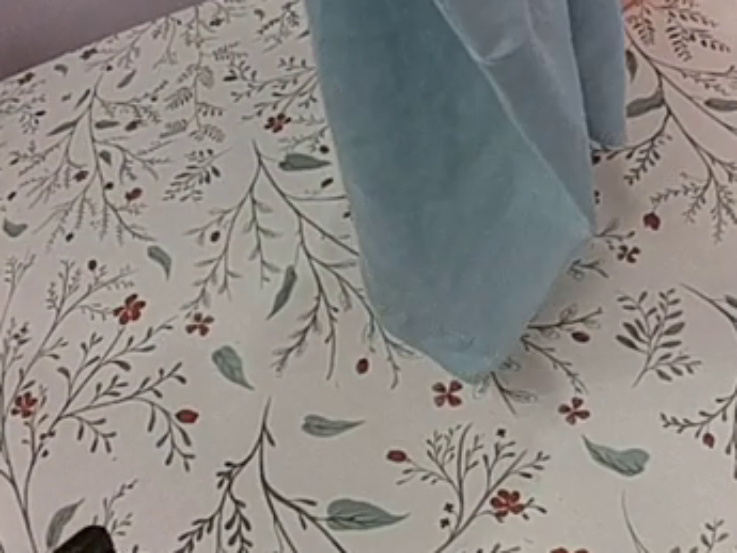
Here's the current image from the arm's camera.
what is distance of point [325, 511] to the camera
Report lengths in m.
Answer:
Roughly 0.284 m from the viewpoint.
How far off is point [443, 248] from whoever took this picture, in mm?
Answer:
235 mm or so.
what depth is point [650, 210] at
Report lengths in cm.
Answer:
The depth is 35.6 cm.
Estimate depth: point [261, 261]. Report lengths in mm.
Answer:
Approximately 384 mm.
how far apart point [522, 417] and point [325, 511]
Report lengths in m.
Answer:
roughly 0.089 m
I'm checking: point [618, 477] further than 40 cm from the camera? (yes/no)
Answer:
No.
